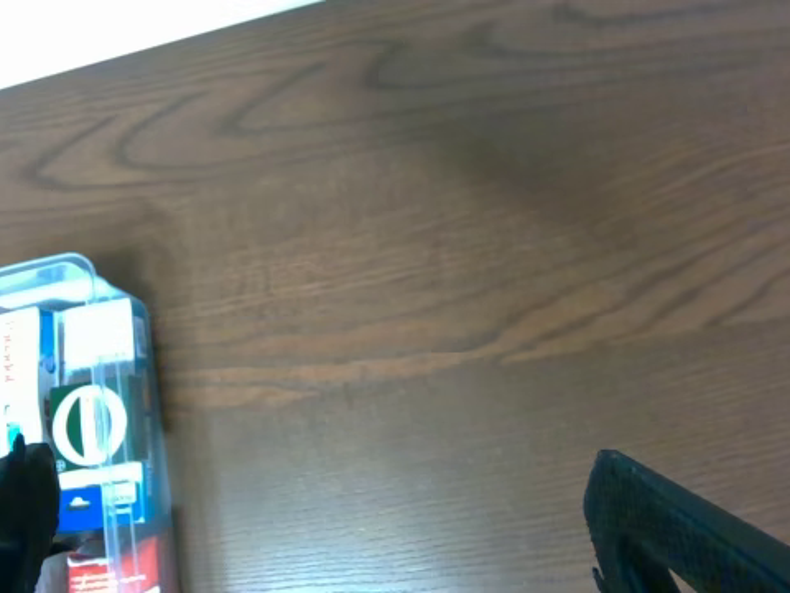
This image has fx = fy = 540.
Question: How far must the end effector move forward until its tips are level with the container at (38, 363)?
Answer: 26.5 centimetres.

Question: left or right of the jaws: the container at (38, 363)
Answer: Left.

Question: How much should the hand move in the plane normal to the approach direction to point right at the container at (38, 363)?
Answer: Left by 21.2 centimetres and down by 14.0 centimetres.

